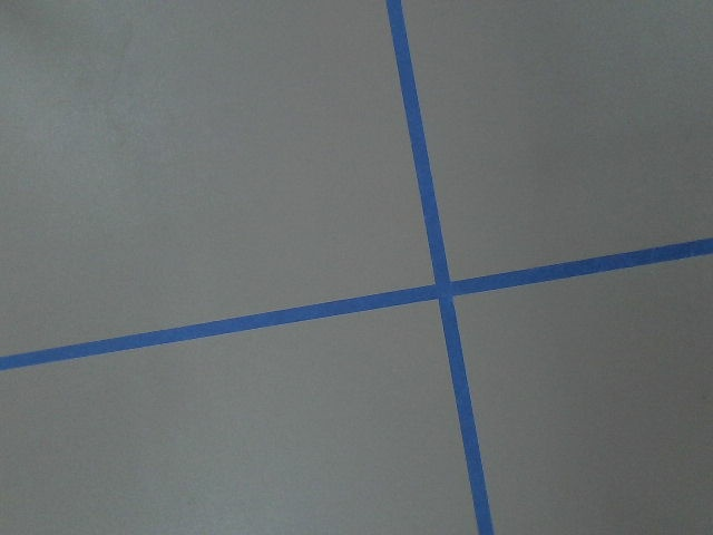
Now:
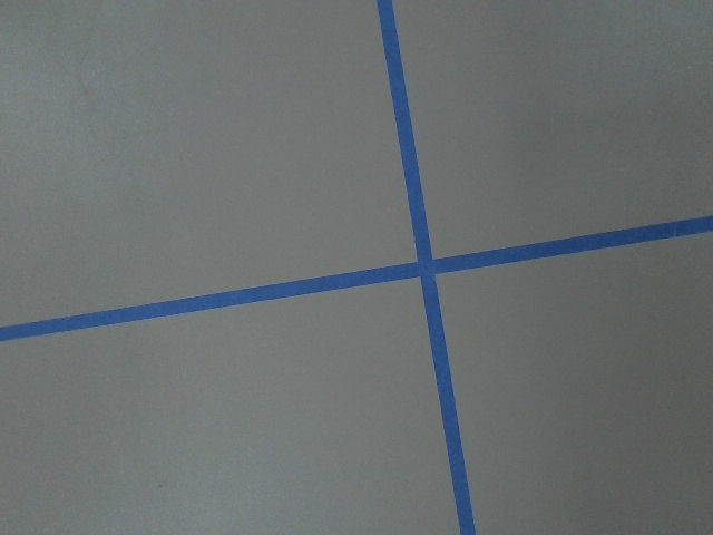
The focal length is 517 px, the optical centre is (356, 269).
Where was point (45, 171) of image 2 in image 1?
[76, 201]
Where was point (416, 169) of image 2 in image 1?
[432, 194]
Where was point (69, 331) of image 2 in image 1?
[101, 354]
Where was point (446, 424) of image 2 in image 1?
[466, 443]
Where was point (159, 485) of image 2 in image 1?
[188, 502]
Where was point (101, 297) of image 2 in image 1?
[131, 321]
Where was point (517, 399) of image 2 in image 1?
[536, 418]
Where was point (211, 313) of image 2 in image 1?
[235, 336]
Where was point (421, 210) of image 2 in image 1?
[438, 233]
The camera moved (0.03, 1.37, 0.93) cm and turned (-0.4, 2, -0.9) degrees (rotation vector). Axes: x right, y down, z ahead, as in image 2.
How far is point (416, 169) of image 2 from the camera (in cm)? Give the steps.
Same point in image 1: (432, 194)
Lens distortion: small
With the camera's turn undone = (432, 194) rotated by (0.4, -2, 0.9) degrees = (415, 192)
Disparity in y = 192 - 169 = 23 px
Pixels from centre = 192 - 269 = -77 px
Depth = (focal length · move down - pixels from centre · move ahead) / disparity = (517 · 1.37 - (-77) · 0.93) / 23 = (708.29 - (-71.61)) / 23 = 779.9 / 23 = 33.9 cm
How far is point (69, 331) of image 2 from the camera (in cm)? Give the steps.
Same point in image 1: (101, 354)
Lens distortion: small
With the camera's turn undone = (101, 354) rotated by (0.4, -2, 0.9) degrees = (77, 348)
Disparity in y = 348 - 331 = 17 px
Pixels from centre = 348 - 269 = 79 px
Depth = (focal length · move down - pixels from centre · move ahead) / disparity = (517 · 1.37 - 79 · 0.93) / 17 = (708.29 - 73.47) / 17 = 634.82 / 17 = 37.3 cm
